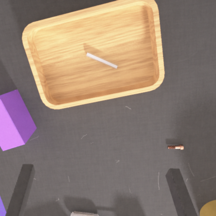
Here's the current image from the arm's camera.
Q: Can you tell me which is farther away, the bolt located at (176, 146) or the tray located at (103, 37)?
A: bolt
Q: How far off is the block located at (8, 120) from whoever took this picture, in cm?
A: 21.9
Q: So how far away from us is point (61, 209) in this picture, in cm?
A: 33.3
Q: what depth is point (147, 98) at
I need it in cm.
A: 26.6
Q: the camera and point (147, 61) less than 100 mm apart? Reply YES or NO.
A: NO.
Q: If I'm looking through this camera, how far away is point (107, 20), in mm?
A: 227
